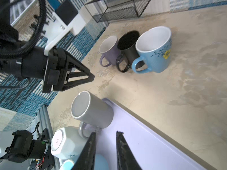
### Lining up with the tray at (148, 140) — what's the left/right and up/down move for the gripper in centimeters? Digits only. Count right and up as positive.
[10.5, -13.2]

### Suppose you drive the end effector forward by 4 centimeters. Would you still come up short of the tray at (148, 140)? Write 1 for yes and 0 for no.
1

